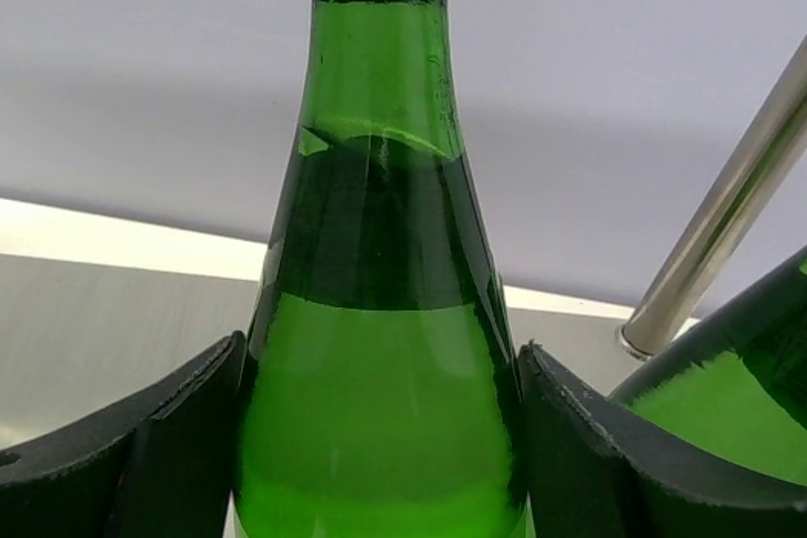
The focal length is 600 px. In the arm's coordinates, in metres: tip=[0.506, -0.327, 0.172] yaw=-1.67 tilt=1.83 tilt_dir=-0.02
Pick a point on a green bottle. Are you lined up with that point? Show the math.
Green bottle: at (380, 486)
Where the gripper would land, going straight down: (387, 355)
Gap right in the image ≈ -0.002 m
Gap up in the image ≈ -0.046 m
Image right, in the arm's axes = (cos(yaw), sin(yaw)) = (cos(-1.67), sin(-1.67)) = (-0.099, -0.995)
Image up, in the arm's axes = (-sin(yaw), cos(yaw)) = (0.995, -0.099)
Move = gap right × image right + gap up × image up = -0.002 × (-0.099, -0.995) + (-0.046) × (0.995, -0.099) = (-0.046, 0.007) m
Target = tip + move = (0.506, -0.327) + (-0.046, 0.007) = (0.460, -0.320) m
Distance to move = √((-0.046)² + 0.007²) = 0.047 m
Lined up (within 0.02 m)? 0.047 ≥ 0.02, so no
